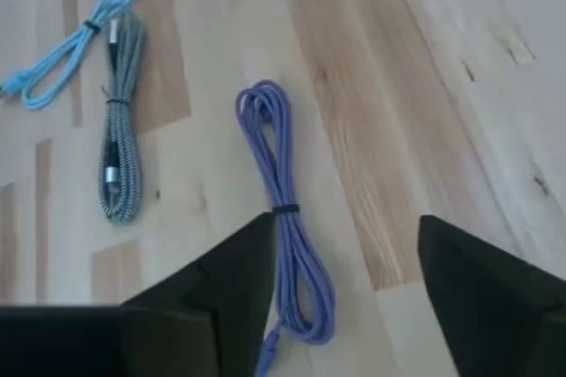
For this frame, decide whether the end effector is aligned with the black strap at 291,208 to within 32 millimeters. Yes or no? No.
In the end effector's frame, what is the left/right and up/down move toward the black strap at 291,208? 0.023 meters to the left, then 0.049 meters down.
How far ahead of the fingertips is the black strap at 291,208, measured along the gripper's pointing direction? Roughly 0.109 meters.
